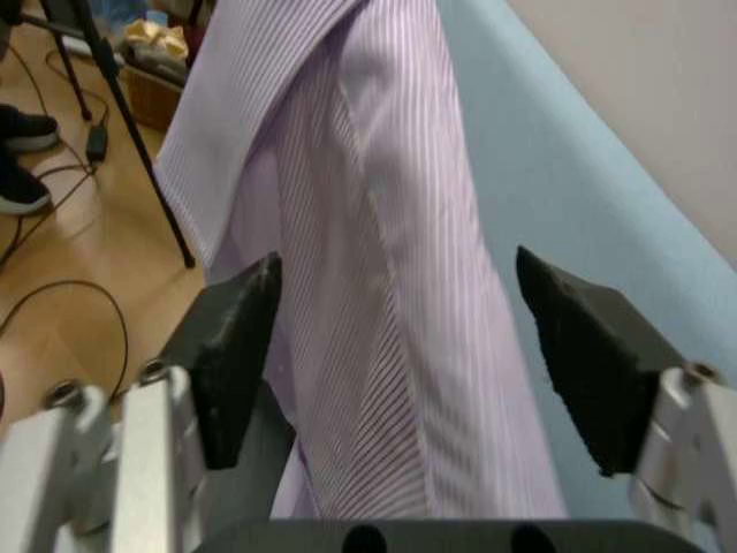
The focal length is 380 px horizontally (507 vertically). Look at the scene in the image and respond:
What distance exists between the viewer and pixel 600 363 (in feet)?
0.323

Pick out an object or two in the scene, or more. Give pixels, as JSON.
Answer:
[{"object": "black cable", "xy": [70, 281]}, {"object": "lilac striped shirt", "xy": [380, 173]}, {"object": "pale blue sofa", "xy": [553, 151]}, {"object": "tripod leg", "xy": [149, 164]}, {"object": "wooden floor", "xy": [82, 242]}]
